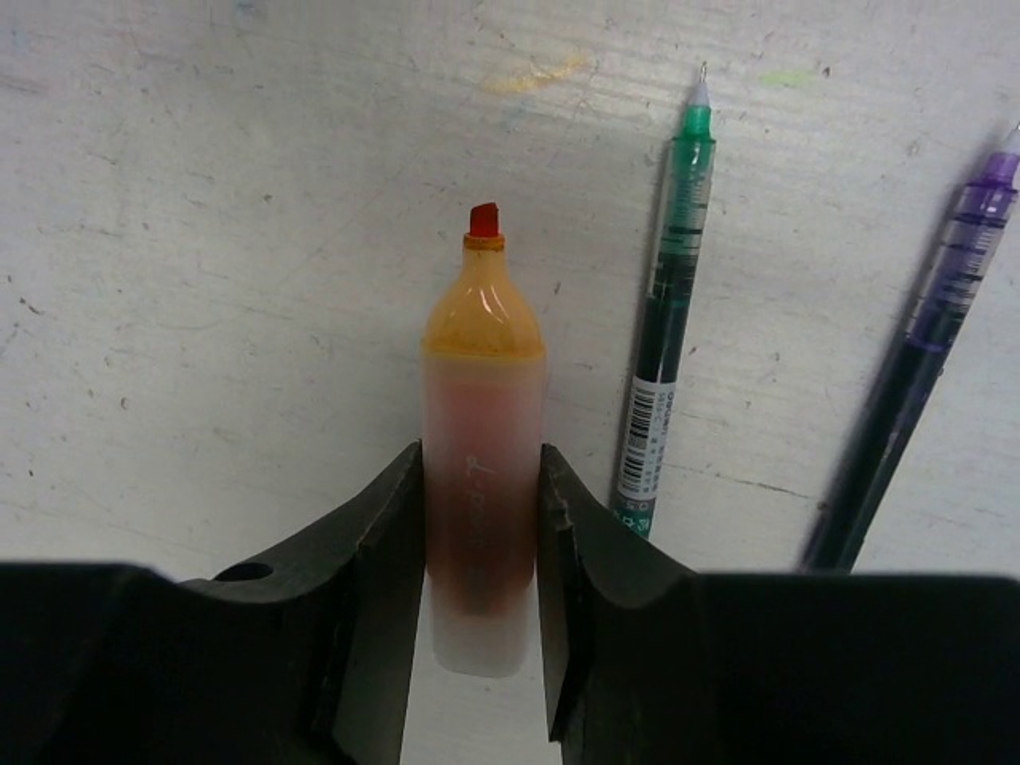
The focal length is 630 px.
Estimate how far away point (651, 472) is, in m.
0.148
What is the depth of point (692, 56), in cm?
12.6
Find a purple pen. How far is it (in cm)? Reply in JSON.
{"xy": [976, 227], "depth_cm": 12.3}
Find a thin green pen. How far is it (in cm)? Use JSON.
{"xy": [692, 150], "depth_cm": 12.5}
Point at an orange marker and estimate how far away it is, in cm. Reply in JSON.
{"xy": [483, 351], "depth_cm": 12.3}
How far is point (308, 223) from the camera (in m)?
0.146
